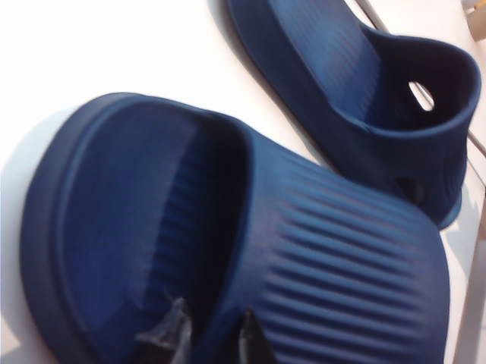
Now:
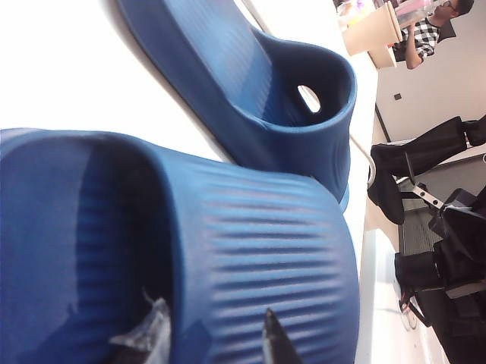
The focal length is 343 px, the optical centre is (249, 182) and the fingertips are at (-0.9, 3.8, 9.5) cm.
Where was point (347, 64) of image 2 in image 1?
[470, 59]
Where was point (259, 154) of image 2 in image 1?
[359, 158]
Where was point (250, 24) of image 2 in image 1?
[359, 22]
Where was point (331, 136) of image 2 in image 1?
[444, 142]
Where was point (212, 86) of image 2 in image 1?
[313, 90]
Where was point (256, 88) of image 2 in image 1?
[361, 88]
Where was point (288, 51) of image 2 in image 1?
[401, 47]
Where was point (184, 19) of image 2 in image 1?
[290, 24]
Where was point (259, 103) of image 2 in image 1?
[363, 104]
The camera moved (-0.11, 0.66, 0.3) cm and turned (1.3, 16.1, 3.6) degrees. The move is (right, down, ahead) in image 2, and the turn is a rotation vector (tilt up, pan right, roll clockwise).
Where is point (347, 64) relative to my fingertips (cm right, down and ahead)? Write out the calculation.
In image 1: (470, 59)
Lens distortion: small
Corrected for the turn = (470, 59) rotated by (-1.3, -16.1, -3.6) degrees = (344, 73)
Shift in y = 73 - 64 = 9 px, too small to triangulate
Estimated depth ~ 26.3 cm
Right of the camera = (x - centre x) * depth / focal length = (347 - 249) * 26.3 / 343 = 7.5 cm
Down from the camera = (y - centre y) * depth / focal length = (64 - 182) * 26.3 / 343 = -9.0 cm
From the fingertips = (right, down, depth) - fingertips = (7.5, -9.0, 26.3) - (-0.9, 3.8, 9.5) = (8.4, -12.8, 16.8) cm
Between the fingers? no
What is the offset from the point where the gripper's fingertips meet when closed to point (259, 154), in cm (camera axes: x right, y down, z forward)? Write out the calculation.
In image 1: (359, 158)
Lens distortion: small
Corrected for the turn = (359, 158) rotated by (-1.3, -16.1, -3.6) degrees = (258, 163)
Shift in y = 163 - 154 = 9 px, too small to triangulate
Estimated depth ~ 23.1 cm
Right of the camera = (x - centre x) * depth / focal length = (259 - 249) * 23.1 / 343 = 0.7 cm
Down from the camera = (y - centre y) * depth / focal length = (154 - 182) * 23.1 / 343 = -1.9 cm
From the fingertips = (right, down, depth) - fingertips = (0.7, -1.9, 23.1) - (-0.9, 3.8, 9.5) = (1.6, -5.7, 13.6) cm
Between the fingers? no
